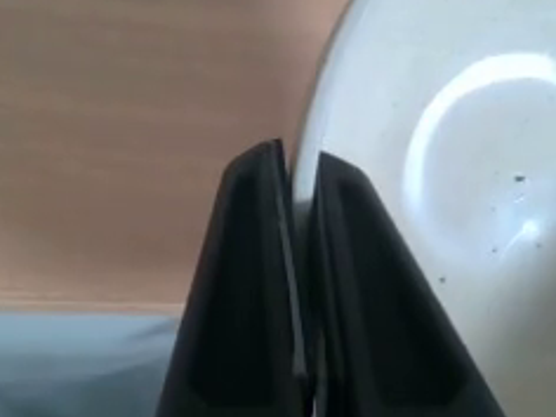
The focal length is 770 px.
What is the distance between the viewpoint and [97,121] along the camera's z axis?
25.9 centimetres

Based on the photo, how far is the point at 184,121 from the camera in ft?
0.891

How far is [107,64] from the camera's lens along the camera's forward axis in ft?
0.856

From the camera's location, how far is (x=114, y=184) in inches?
10.26

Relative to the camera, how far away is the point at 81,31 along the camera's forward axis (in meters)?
0.258

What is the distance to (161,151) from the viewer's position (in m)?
0.268

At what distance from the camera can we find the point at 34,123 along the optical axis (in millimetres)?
249

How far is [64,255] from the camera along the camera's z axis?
9.98 inches

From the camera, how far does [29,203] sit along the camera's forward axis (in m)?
0.249
